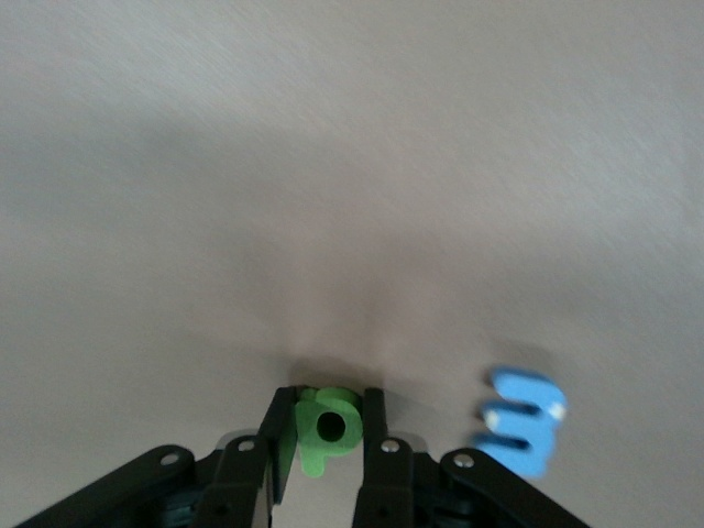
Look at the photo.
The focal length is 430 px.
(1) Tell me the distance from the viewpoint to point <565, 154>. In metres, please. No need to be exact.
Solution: 0.13 m
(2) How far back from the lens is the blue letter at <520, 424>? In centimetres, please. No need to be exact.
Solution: 14 cm
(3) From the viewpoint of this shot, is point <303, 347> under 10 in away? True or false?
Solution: True
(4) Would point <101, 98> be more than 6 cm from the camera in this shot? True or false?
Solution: True
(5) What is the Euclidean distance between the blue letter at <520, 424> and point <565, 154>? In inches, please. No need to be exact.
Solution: 4 in
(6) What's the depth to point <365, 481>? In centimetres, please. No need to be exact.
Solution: 10 cm
